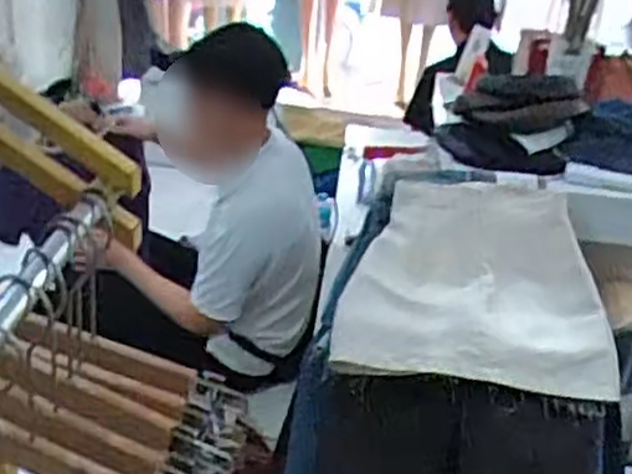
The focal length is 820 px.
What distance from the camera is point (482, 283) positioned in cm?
132.7

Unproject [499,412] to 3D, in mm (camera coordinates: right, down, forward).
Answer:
(292, 279, 1310)

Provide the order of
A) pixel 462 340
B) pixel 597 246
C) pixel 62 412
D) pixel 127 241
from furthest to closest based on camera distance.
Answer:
pixel 127 241 → pixel 597 246 → pixel 462 340 → pixel 62 412

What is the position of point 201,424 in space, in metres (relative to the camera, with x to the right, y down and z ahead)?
(-0.089, 0.146, 0.633)

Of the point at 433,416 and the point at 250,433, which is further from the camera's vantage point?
the point at 250,433

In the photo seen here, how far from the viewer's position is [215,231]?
1583mm

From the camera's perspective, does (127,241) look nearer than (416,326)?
No

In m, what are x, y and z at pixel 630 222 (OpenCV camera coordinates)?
(0.538, -0.024, 1.420)

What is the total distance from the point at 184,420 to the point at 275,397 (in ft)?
3.68

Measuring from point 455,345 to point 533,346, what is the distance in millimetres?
130

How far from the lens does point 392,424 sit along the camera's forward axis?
132.2 centimetres

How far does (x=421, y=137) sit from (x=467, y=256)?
92.3 centimetres

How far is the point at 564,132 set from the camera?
144.4cm

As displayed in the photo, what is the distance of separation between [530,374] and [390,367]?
0.22 meters

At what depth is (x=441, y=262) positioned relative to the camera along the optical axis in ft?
4.40

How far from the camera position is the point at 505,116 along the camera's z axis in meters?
1.44

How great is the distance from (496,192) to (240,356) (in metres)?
0.68

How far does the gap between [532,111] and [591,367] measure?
451 mm

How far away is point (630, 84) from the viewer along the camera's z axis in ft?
4.88

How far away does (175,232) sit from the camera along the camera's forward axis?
1746 mm

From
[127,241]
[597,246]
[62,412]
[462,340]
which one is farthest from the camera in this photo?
[127,241]

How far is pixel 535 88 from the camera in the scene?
4.809 feet

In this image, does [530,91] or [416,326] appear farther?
[530,91]
